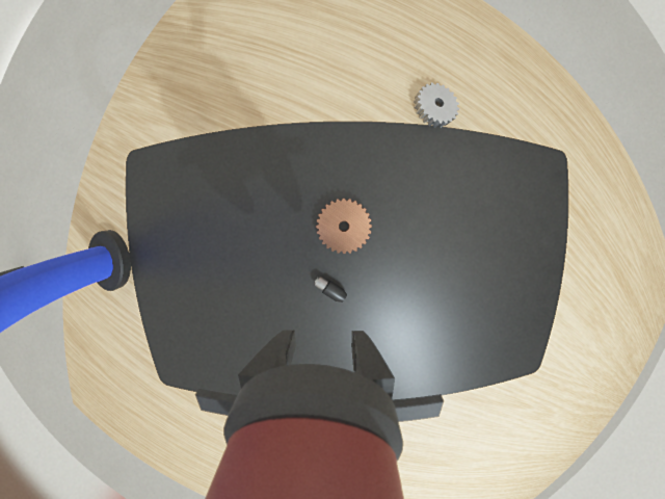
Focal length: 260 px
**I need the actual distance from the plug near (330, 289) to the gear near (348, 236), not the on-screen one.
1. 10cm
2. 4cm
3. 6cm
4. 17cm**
3.

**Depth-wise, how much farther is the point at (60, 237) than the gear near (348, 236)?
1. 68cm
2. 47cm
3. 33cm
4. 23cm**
1.

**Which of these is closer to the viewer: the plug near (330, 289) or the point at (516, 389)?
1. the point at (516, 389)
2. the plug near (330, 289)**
2.

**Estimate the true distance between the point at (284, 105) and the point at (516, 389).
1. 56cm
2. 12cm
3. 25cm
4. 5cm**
1.

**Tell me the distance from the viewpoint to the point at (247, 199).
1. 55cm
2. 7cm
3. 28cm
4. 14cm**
3.

